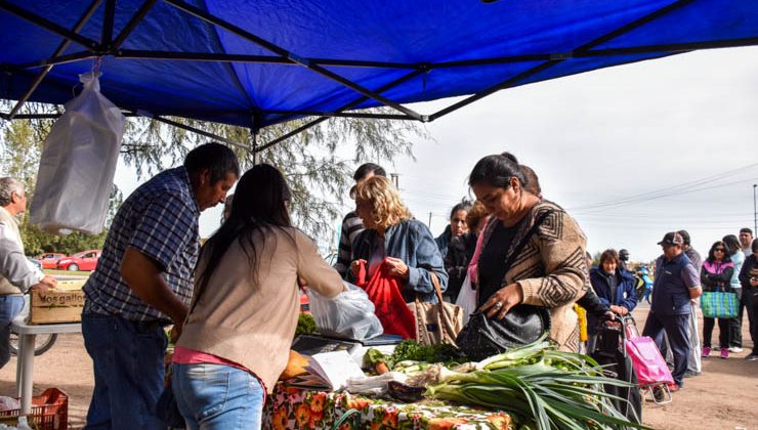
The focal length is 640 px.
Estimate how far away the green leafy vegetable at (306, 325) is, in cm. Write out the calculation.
Edge pixels: (304, 313), (304, 334)
True size ≈ 11.8 cm
Apparent size = 334 - 313 = 21 px
Depth = focal length × true size / apparent size = 640 × 11.8 / 21 = 359.6 cm
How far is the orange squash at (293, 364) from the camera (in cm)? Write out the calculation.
Edge pixels: (294, 350), (284, 379)
True size ≈ 12.2 cm
Apparent size = √((294 - 284)² + (379 - 350)²) = 31 px
Depth = focal length × true size / apparent size = 640 × 12.2 / 31 = 251.9 cm
